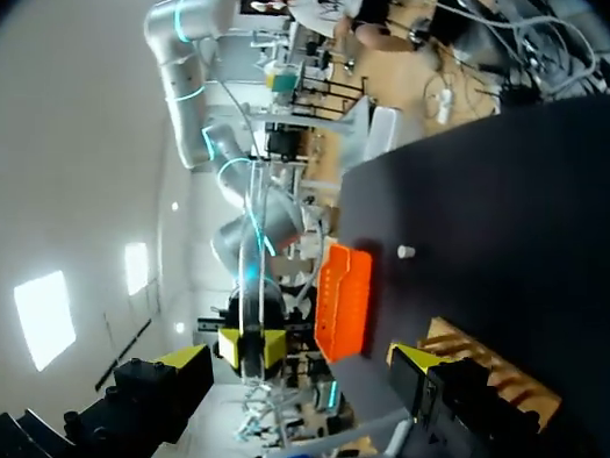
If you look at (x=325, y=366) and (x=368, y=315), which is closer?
(x=368, y=315)

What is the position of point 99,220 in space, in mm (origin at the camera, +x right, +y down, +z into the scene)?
(-2051, -164, 1845)

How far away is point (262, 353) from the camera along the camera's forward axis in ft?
0.621

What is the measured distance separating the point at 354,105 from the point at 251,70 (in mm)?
4011

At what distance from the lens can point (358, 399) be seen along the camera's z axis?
54.1 centimetres

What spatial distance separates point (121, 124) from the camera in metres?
2.053

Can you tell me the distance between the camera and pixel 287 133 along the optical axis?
3.928 m

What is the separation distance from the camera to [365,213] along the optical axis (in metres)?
0.629

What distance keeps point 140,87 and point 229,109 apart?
10.101 ft

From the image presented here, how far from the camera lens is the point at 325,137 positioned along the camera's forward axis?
12.272 ft

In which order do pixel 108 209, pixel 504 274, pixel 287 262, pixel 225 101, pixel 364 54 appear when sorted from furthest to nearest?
1. pixel 225 101
2. pixel 287 262
3. pixel 364 54
4. pixel 108 209
5. pixel 504 274

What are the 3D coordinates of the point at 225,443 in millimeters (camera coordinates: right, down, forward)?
(-1620, 4312, 3414)

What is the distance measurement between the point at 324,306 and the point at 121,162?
9.373 feet

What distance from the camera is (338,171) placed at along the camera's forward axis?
293.8cm

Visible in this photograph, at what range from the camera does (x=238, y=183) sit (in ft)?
1.778

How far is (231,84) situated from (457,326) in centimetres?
643.9

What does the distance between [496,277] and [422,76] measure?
1779 millimetres

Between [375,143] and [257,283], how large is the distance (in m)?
1.705

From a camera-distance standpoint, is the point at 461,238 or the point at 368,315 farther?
the point at 368,315

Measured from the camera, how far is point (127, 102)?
80.57 inches

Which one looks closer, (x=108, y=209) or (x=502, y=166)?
(x=502, y=166)

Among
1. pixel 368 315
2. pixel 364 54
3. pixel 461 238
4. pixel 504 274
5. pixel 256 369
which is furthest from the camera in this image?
pixel 364 54

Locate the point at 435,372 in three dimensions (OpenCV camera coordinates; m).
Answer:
(0.044, 0.046, 0.064)
